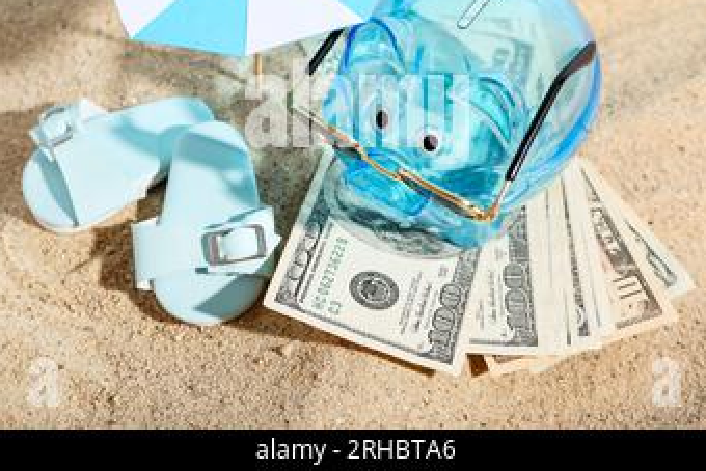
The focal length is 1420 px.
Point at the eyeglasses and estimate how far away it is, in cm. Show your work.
Position in the image: (416, 179)
Endpoints: (293, 113), (536, 135)
Span in the image = sqrt((536 - 293)^2 + (135 - 113)^2) = 244 px
Real span: about 7.4 cm
Distance = focal length * real span / span in the image = 1420 * 7.4 / 244 = 43.1 cm
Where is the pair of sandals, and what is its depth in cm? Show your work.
Position in the image: (196, 202)
Endpoints: (42, 115), (268, 276)
Span in the image = sqrt((268 - 42)^2 + (276 - 115)^2) = 277 px
Real span: about 9.4 cm
Distance = focal length * real span / span in the image = 1420 * 9.4 / 277 = 48.2 cm
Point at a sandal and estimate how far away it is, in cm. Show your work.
Position in the image: (208, 231)
Endpoints: (198, 324), (219, 123)
Span in the image = sqrt((219 - 198)^2 + (324 - 123)^2) = 202 px
Real span: about 6.6 cm
Distance = focal length * real span / span in the image = 1420 * 6.6 / 202 = 46.4 cm
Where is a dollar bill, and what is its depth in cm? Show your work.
Position in the image: (372, 285)
Endpoints: (289, 237), (466, 339)
Span in the image = sqrt((466 - 289)^2 + (339 - 237)^2) = 204 px
Real span: about 6.6 cm
Distance = focal length * real span / span in the image = 1420 * 6.6 / 204 = 45.9 cm
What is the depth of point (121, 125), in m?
0.495
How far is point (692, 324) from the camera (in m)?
0.474
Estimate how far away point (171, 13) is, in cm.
40.6
